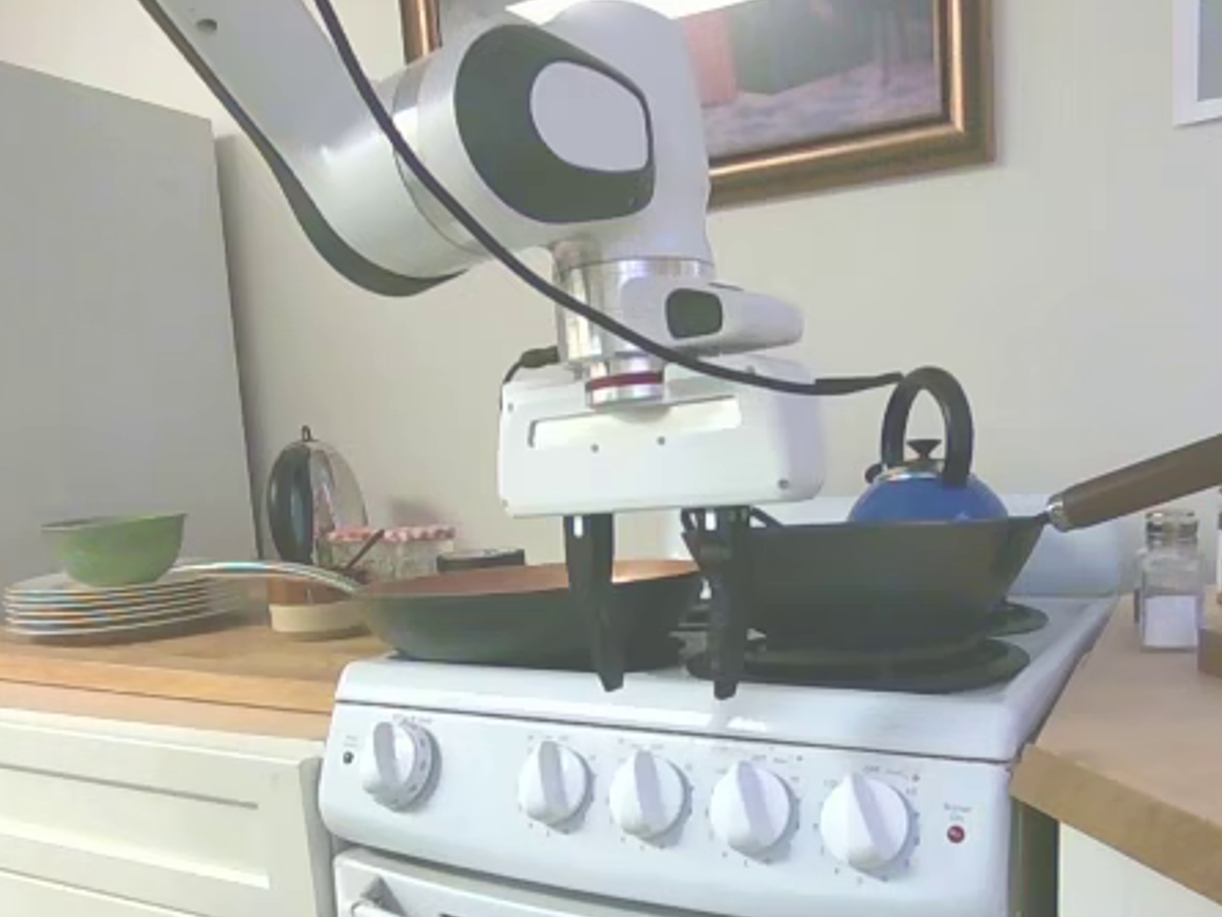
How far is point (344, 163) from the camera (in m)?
0.513
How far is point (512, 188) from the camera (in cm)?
46.9
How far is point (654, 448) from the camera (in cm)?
56.2
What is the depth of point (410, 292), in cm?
57.9
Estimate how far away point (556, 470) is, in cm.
60.4
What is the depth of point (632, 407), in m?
0.571
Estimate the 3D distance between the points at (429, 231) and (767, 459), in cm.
19.1
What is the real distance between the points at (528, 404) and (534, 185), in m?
0.160
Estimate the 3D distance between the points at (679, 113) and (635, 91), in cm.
4.6
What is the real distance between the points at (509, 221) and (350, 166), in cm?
9.0
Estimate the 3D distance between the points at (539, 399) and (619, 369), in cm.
6.9
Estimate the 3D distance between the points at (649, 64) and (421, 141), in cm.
13.0
